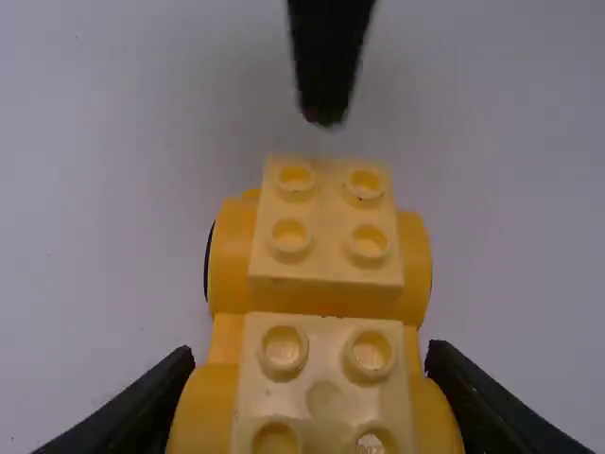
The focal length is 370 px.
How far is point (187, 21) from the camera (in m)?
0.21
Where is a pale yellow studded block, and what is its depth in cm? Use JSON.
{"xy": [324, 388], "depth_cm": 6.9}
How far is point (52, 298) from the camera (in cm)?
11.6
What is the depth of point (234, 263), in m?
0.09
